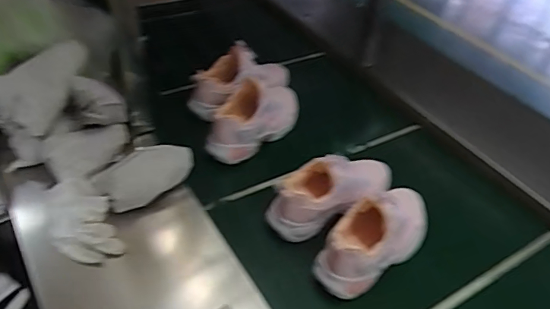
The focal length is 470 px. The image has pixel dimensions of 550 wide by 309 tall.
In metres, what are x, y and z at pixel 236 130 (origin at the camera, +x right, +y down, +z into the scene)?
(-0.065, -0.041, 0.789)

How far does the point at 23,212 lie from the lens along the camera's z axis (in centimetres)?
64.2

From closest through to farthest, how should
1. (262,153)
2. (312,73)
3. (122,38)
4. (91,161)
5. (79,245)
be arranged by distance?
(79,245)
(91,161)
(262,153)
(122,38)
(312,73)

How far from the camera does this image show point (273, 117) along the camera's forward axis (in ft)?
2.786

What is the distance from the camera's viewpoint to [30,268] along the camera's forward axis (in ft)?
1.947

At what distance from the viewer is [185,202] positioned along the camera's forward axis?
2.287 feet

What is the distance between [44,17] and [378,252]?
649 mm

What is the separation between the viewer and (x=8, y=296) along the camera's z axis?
92.5 centimetres

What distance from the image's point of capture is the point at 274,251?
2.299 feet

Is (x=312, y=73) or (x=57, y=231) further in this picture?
(x=312, y=73)

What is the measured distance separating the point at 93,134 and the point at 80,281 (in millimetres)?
231

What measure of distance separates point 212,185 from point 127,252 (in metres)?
0.179

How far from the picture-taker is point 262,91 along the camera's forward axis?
0.794 meters

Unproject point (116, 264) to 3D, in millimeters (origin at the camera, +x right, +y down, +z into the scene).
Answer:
(-206, 143, 606)

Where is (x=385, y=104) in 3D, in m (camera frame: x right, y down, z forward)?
(0.238, -0.108, 1.005)

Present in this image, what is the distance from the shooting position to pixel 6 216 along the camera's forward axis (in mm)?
678

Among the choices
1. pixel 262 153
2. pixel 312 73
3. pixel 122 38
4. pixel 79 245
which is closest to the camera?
pixel 79 245

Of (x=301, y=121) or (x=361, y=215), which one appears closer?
(x=361, y=215)

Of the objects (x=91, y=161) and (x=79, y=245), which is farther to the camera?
(x=91, y=161)

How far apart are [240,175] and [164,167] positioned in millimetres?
150

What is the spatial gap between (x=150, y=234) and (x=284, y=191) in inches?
7.71

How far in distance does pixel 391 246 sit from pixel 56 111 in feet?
1.756

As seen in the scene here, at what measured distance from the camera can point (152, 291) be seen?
60.1 cm
